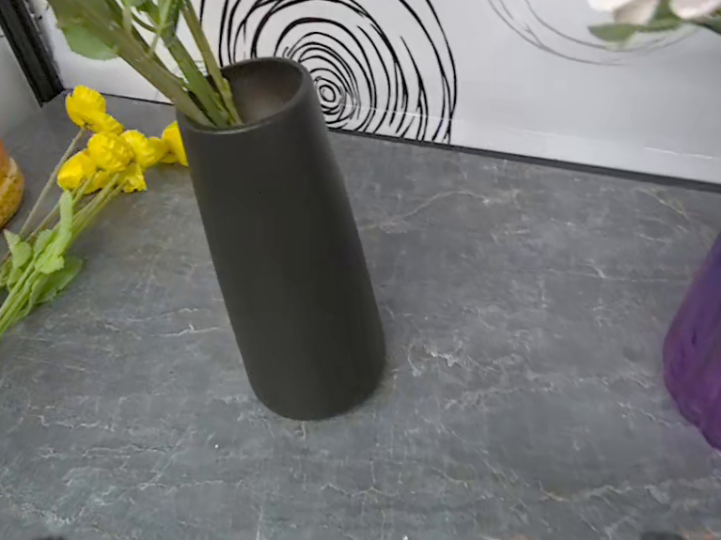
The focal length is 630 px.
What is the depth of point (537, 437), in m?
0.393
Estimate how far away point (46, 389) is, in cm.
47.4
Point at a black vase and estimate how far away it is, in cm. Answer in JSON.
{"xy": [282, 252], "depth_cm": 33.7}
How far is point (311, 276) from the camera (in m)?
0.353
